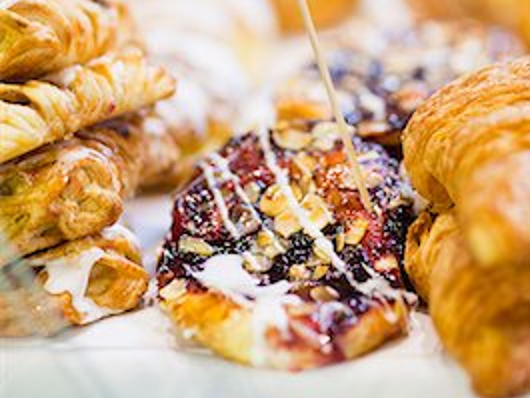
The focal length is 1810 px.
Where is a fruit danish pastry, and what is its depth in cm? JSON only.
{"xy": [289, 251], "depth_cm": 62.2}
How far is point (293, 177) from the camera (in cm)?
65.5
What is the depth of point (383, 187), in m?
0.65
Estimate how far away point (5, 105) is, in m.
0.60
